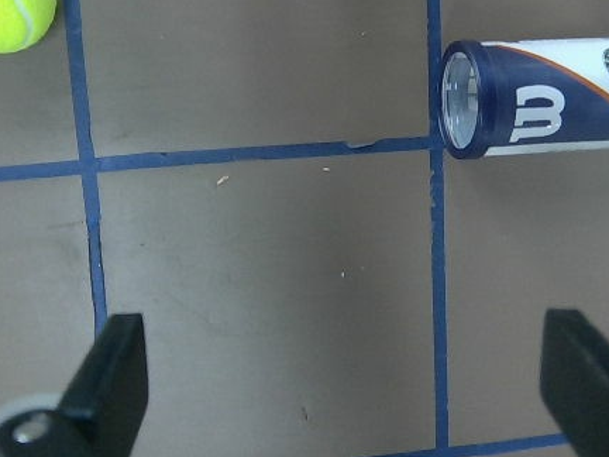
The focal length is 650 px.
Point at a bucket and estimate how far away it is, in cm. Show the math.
Location: (581, 96)
Endpoints: (586, 39), (589, 149)
Size in the image = √((589 - 586)² + (149 - 39)²) = 110 px
Physical size ≈ 6.7 cm
Depth = focal length · physical size / size in the image = 650 · 6.7 / 110 = 39.6 cm
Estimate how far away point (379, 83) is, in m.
0.45
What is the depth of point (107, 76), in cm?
43.0
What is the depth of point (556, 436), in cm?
49.8
